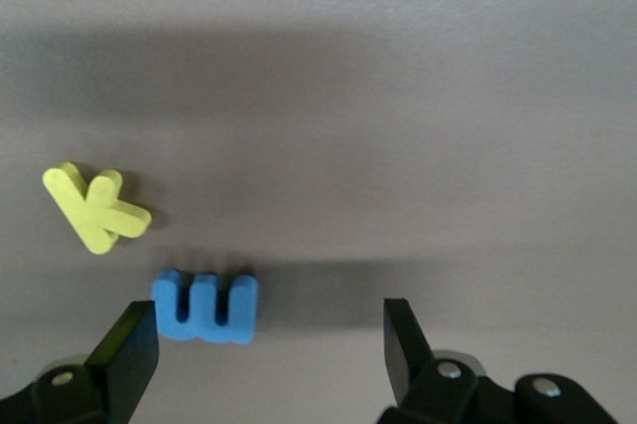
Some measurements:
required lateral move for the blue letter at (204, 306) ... Left.
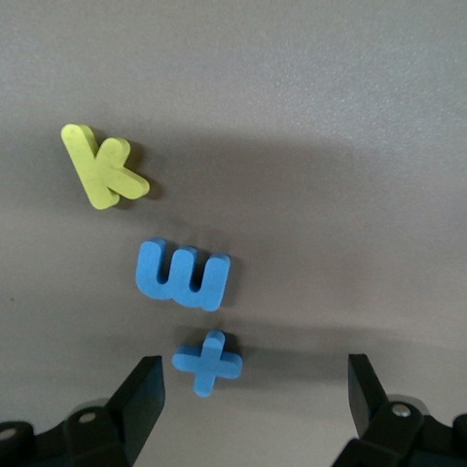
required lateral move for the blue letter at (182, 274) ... Left.
